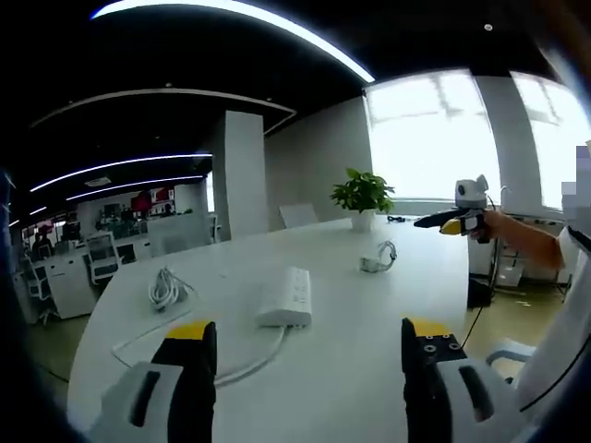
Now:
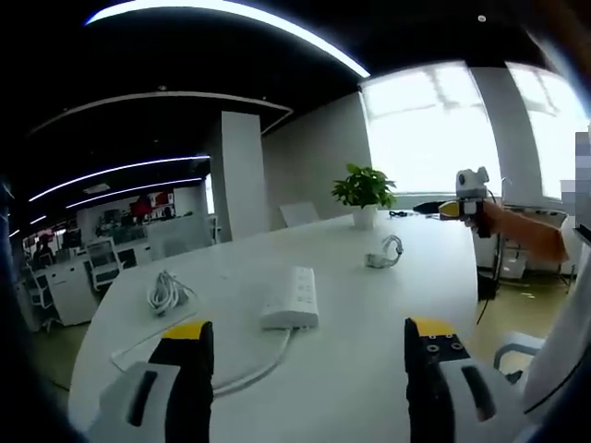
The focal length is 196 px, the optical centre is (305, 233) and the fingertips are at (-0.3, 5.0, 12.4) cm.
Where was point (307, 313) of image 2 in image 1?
[300, 312]
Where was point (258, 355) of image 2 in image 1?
[253, 351]
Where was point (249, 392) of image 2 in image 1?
[243, 385]
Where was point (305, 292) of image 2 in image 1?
[300, 292]
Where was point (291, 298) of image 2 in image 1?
[287, 298]
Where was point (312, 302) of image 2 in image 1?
[306, 302]
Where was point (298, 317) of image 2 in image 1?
[292, 316]
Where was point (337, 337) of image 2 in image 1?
[329, 336]
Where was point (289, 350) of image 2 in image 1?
[283, 346]
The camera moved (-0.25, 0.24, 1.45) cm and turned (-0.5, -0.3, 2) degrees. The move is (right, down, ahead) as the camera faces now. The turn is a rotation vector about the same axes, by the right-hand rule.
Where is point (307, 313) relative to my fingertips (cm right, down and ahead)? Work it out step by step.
In image 1: (300, 312)
Lens distortion: small
Without the rotation = (300, 312) rotated by (0.5, 0.3, -2) degrees = (304, 310)
Parallax in x = 304 − 307 = -3 px, too small to triangulate
Estimated depth ≈ 28.4 cm
Right of the camera ≈ 0.2 cm
Down from the camera ≈ 12.3 cm
Offset = (right, down, depth) − fingertips = (0.2, 12.3, 28.4) − (-0.3, 5.0, 12.4) = (0.5, 7.3, 16.0) cm
Is that point where the fingertips would close? no
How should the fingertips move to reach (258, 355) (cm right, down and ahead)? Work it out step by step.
In image 1: (253, 351)
Lens distortion: too large to triangulate
Estimated depth ≈ 22.3 cm
Right of the camera ≈ -6.5 cm
Down from the camera ≈ 16.7 cm
Offset = (right, down, depth) − fingertips = (-6.5, 16.7, 22.3) − (-0.3, 5.0, 12.4) = (-6.2, 11.7, 9.9) cm
Is that point where the fingertips would close? no
